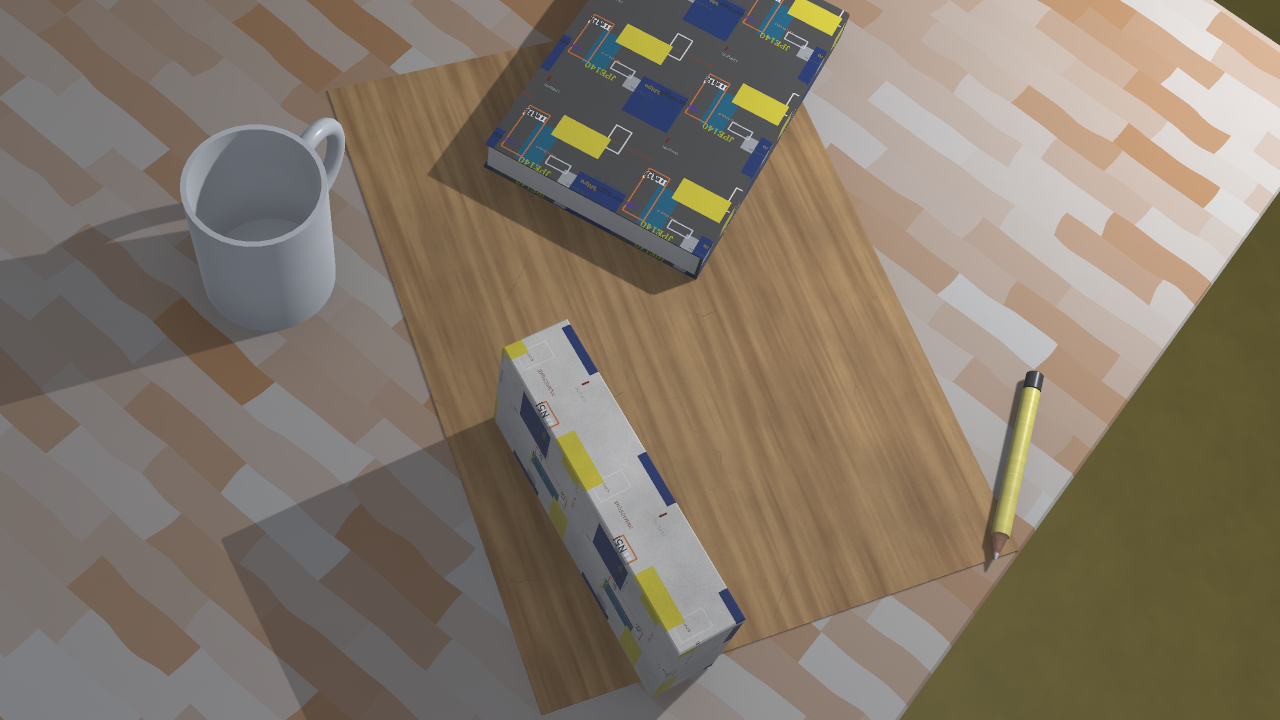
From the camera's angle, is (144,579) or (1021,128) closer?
(144,579)

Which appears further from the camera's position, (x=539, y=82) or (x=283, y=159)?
(x=539, y=82)

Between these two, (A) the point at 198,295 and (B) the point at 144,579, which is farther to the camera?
(A) the point at 198,295

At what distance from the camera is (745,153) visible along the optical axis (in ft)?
2.909

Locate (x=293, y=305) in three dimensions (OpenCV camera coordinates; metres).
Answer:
(-0.188, -0.030, 0.805)

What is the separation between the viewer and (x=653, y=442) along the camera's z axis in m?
0.825

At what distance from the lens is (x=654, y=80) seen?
900 mm

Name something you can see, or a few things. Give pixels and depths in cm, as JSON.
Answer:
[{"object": "box", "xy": [612, 509], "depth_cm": 70.8}, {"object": "mug", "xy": [262, 205], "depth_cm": 83.5}]

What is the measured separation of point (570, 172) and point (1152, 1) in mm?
444

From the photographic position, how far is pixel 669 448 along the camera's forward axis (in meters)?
0.825

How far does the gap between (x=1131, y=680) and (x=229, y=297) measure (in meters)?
1.231

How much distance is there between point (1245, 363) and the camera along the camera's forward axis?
187.1 centimetres

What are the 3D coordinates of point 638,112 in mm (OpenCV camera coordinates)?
(-1, -148, 889)

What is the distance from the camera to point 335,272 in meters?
0.841

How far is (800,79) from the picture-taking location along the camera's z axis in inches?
36.07

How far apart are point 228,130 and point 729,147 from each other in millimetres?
293

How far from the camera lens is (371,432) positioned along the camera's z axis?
805mm

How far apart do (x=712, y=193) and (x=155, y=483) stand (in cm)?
35.1
